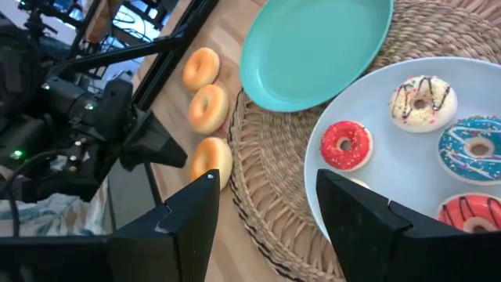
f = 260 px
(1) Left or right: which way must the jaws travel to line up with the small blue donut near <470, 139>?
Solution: Right
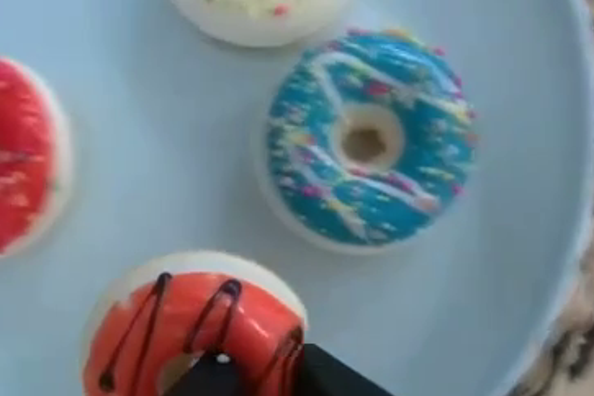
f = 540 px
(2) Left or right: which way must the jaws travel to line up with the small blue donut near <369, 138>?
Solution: Right
